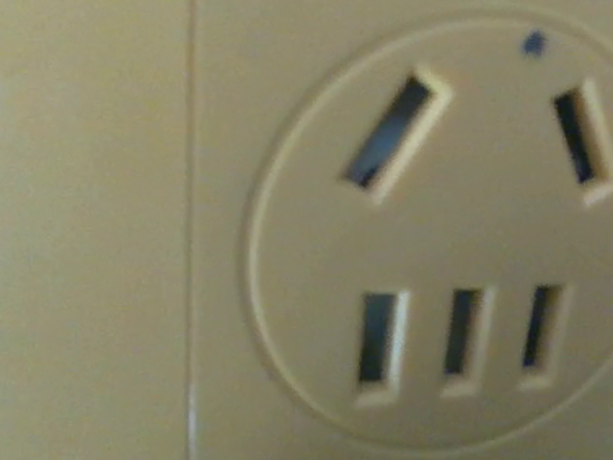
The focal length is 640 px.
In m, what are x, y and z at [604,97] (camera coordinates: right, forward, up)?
(0.022, 0.046, 0.010)

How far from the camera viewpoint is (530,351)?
5.3 centimetres

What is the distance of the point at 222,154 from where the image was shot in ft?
0.143

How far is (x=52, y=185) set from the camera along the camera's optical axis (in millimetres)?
43

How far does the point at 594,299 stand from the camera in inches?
2.02

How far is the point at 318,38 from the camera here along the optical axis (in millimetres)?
42

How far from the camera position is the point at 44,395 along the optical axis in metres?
0.047

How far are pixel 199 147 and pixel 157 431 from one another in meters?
0.022

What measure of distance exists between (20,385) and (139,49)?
25 millimetres

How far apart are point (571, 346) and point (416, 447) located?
1.6 centimetres

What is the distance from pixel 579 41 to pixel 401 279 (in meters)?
0.022

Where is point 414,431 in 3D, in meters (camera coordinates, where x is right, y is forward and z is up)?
(0.009, 0.052, -0.017)

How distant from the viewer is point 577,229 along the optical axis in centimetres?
4.9

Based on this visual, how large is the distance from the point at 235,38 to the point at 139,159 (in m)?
0.010

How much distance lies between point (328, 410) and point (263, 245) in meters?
0.015

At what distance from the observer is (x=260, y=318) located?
47 millimetres

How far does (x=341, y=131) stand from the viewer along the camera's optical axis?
44 millimetres

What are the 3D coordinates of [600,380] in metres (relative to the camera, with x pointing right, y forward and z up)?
(0.026, 0.054, -0.013)
